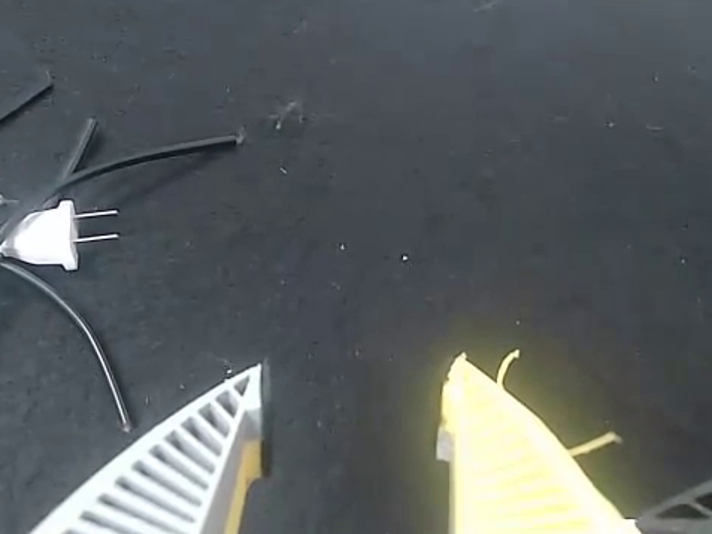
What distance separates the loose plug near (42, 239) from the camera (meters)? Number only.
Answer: 0.227
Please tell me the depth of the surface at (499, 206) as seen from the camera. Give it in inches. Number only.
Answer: 10.6
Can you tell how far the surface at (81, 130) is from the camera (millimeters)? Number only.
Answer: 278
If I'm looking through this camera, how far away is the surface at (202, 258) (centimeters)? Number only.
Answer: 24.2
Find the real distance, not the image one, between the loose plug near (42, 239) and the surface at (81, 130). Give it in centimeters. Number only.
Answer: 7.0
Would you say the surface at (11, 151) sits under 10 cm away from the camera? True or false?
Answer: false
